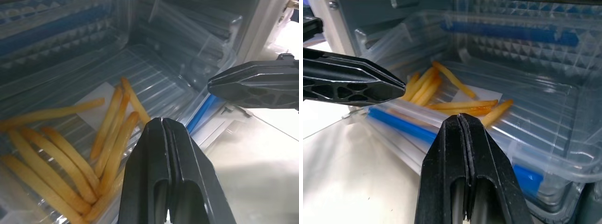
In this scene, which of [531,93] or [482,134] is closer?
[482,134]

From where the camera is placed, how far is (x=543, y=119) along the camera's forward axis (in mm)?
214

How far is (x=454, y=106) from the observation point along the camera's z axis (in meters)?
0.224

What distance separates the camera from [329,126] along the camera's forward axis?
282 mm

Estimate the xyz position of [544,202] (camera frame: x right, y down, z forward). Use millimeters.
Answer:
(63, 61, 121)

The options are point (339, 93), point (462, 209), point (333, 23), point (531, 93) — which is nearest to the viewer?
point (462, 209)

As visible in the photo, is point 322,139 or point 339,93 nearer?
point 339,93

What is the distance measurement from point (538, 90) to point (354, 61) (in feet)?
0.758

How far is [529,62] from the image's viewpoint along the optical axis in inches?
11.18

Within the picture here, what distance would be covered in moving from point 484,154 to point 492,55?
0.282 meters

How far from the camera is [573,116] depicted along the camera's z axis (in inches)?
8.38

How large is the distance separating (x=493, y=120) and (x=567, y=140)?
7.7 cm

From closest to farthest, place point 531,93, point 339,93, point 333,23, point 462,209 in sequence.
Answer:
point 462,209 < point 339,93 < point 333,23 < point 531,93

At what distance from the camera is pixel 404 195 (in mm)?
195

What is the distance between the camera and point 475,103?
0.227 m

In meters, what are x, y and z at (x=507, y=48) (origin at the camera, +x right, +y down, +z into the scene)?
(0.093, -0.101, 0.294)

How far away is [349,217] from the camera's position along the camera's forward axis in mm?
183

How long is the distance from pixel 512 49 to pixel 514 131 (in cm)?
15.1

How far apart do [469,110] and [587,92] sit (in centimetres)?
15.7

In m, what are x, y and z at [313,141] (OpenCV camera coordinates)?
(-0.209, 0.046, 0.280)

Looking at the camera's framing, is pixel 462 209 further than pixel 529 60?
No

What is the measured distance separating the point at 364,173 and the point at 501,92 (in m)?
0.207

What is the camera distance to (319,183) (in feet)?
0.722
